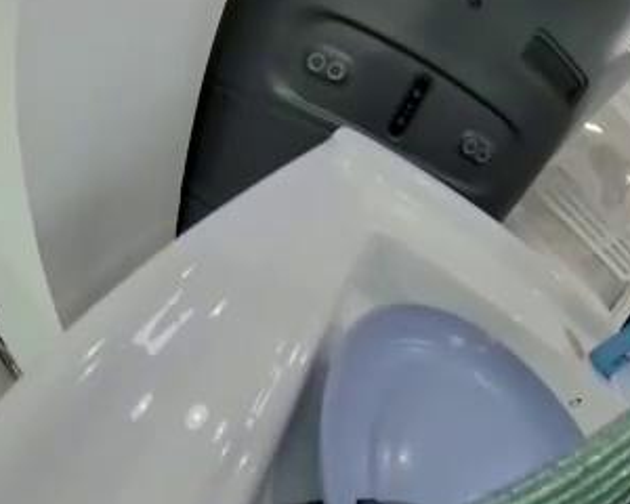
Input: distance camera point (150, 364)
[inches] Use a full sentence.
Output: The distance from the camera to point (150, 364) is 3.3 inches.
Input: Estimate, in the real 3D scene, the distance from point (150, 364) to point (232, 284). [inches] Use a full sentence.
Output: The direct distance between point (150, 364) and point (232, 284) works out to 1.6 inches.
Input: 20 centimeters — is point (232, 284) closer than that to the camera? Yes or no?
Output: Yes.
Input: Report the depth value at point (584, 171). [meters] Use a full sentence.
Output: The camera sees point (584, 171) at a depth of 0.586 meters.
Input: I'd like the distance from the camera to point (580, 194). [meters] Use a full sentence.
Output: The camera sees point (580, 194) at a depth of 0.608 meters.
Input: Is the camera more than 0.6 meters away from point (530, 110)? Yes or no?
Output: No.
